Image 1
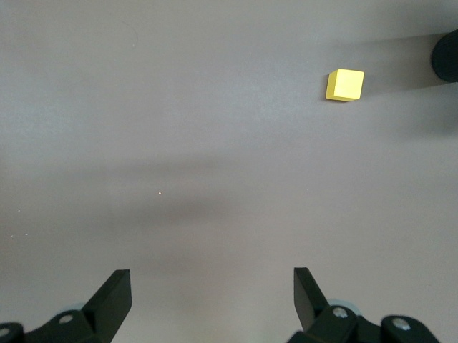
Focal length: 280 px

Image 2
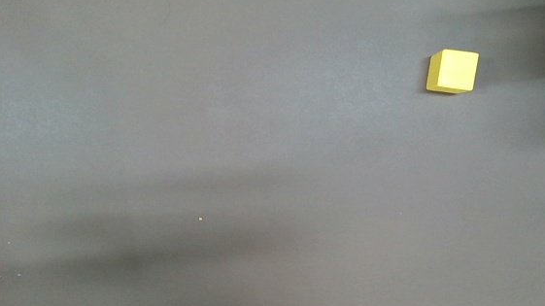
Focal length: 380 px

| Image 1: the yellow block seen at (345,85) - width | 0.062 metres |
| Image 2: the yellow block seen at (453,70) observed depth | 0.504 metres |
